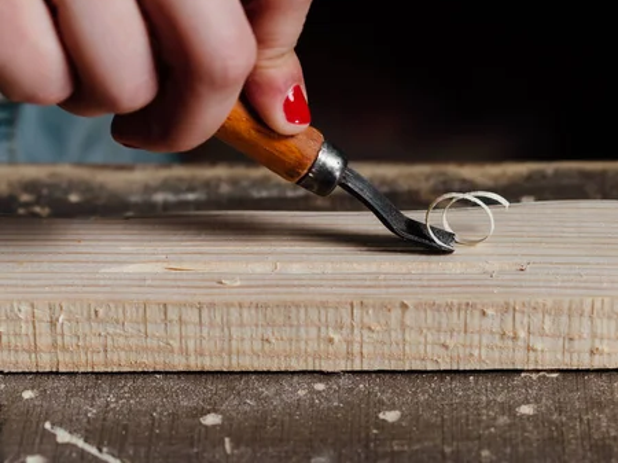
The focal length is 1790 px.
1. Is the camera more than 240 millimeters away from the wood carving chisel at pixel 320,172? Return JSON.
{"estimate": true}
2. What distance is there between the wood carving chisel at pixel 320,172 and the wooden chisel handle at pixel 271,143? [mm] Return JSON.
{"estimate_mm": 20}
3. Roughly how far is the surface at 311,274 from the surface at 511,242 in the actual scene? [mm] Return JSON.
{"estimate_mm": 70}
